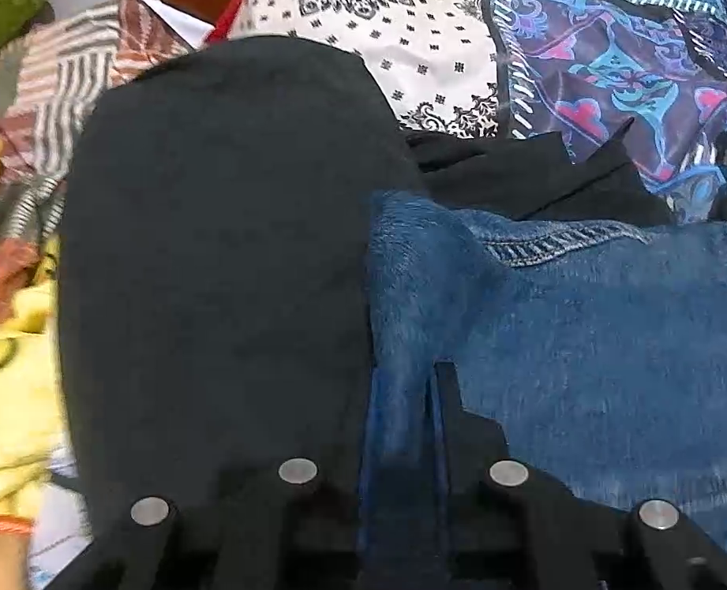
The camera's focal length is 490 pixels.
Estimate the real-world distance between the spot at pixel (x=577, y=481) and the spot at pixel (x=552, y=229).
A: 0.19 m B: 0.09 m
Answer: B
Taking depth into account, what's the distance between the spot at pixel (x=234, y=45) and the spot at pixel (x=58, y=41)?
A: 0.15 m B: 0.57 m C: 0.29 m
Answer: B
Distance of the spot at pixel (x=273, y=244) from camera < 0.2 m?
A: Yes B: No
Answer: A
What's the distance from my viewpoint to the spot at pixel (x=552, y=229)?
A: 0.29 m B: 0.17 m
Answer: B
What depth does the camera see the spot at pixel (x=577, y=481) at?
A: 0.24 m B: 0.11 m
Answer: B
Seen from the camera, which is farther off, the spot at pixel (x=123, y=289) or the spot at pixel (x=58, y=41)?
A: the spot at pixel (x=58, y=41) B: the spot at pixel (x=123, y=289)
Answer: A
